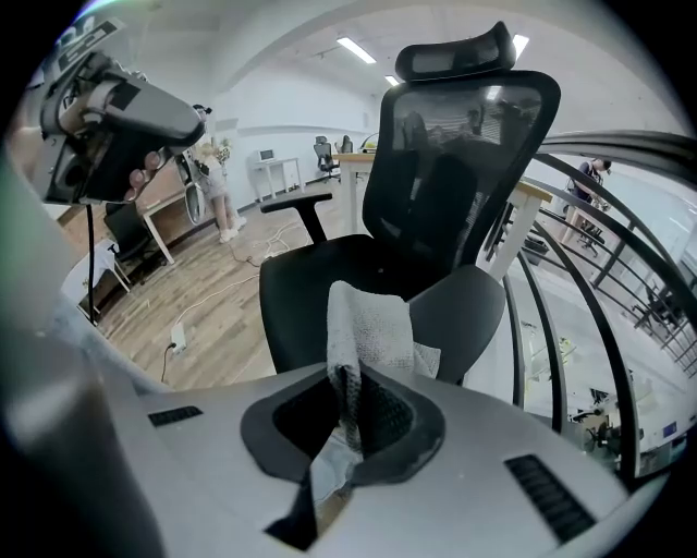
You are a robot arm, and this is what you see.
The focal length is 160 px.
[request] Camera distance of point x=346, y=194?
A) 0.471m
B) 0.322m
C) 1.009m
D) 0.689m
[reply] D
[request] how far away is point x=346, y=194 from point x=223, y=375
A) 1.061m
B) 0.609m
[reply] A
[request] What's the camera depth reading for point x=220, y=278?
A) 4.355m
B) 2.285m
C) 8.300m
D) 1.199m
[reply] D
